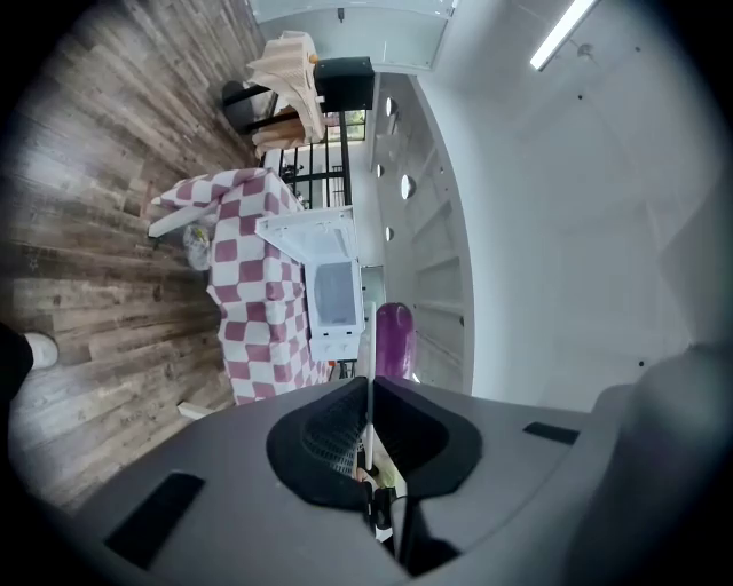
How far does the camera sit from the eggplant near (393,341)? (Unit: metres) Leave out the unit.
0.144
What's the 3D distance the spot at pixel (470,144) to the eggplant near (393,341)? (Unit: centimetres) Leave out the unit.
274.9
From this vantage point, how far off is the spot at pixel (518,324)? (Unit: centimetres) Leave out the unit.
164.3
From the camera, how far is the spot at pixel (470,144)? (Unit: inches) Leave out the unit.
63.8
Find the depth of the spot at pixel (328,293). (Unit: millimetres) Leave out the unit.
750
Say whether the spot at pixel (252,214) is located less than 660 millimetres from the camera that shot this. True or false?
True
